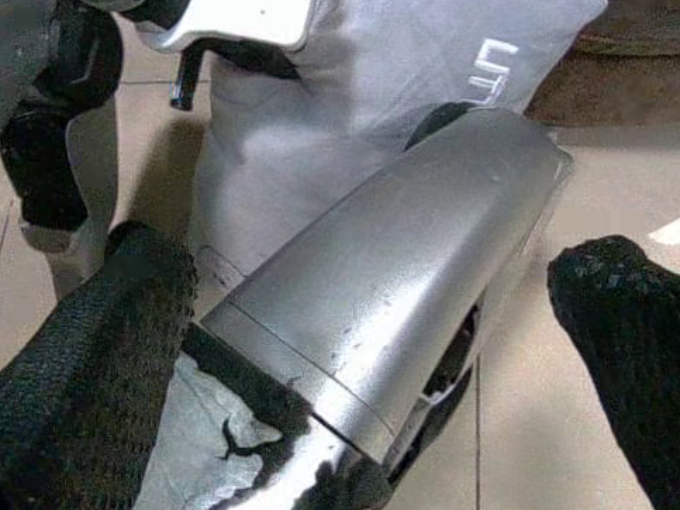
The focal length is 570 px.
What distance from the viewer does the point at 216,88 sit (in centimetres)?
42.6

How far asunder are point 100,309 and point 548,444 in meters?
0.565

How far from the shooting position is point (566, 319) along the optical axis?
0.326ft

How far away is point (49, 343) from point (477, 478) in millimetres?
554

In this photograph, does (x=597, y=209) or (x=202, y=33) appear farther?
(x=597, y=209)

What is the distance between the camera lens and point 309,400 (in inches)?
6.29

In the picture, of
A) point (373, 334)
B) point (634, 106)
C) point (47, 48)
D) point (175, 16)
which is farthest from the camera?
point (634, 106)

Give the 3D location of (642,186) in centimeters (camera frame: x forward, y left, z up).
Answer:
(62.2, -33.0, 7.5)

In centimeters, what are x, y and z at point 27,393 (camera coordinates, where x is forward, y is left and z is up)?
(6.0, 3.3, -1.5)

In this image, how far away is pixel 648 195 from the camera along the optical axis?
619 mm

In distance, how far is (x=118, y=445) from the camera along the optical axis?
73 mm

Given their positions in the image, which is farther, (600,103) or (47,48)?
(600,103)

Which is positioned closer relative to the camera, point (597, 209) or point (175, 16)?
point (175, 16)

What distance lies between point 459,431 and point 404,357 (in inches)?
16.77

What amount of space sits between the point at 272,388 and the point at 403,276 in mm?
56

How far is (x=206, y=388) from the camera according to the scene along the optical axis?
0.153 m

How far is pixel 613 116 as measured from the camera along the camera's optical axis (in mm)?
550

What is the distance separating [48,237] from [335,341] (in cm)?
42.3

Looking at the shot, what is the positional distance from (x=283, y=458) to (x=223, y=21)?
23.3cm

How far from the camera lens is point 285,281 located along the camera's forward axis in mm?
186

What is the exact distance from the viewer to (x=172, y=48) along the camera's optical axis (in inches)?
12.44

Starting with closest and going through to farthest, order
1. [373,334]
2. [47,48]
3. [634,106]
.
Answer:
[373,334]
[47,48]
[634,106]

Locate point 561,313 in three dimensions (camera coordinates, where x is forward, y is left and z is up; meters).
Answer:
(0.102, -0.039, -0.010)
